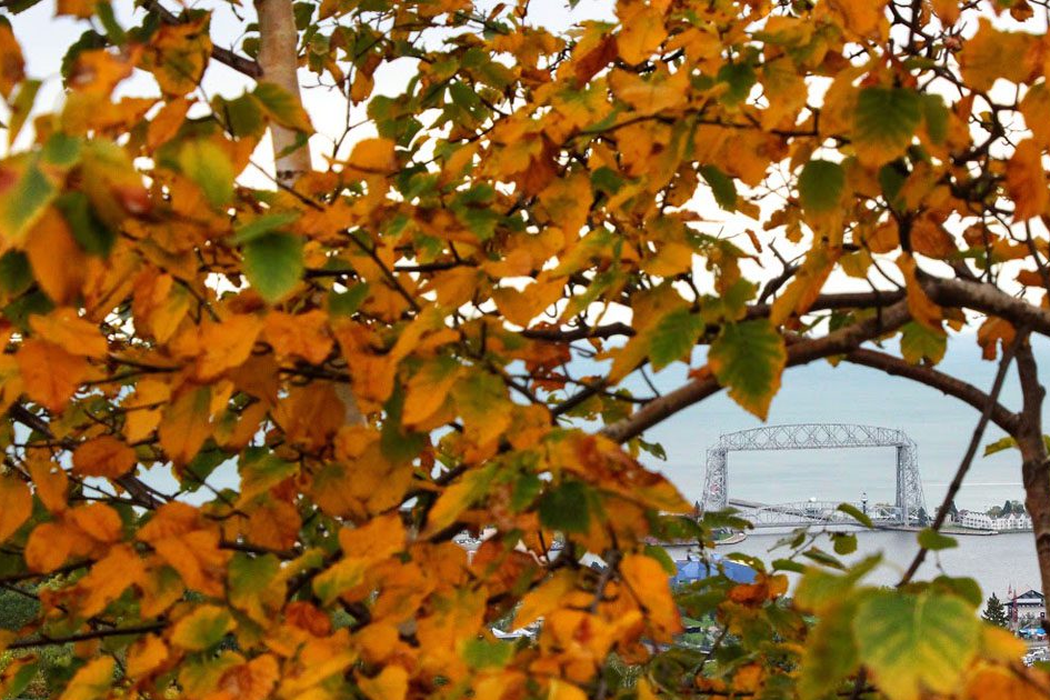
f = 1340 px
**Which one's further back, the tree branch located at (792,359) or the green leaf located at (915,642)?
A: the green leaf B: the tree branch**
B: the tree branch

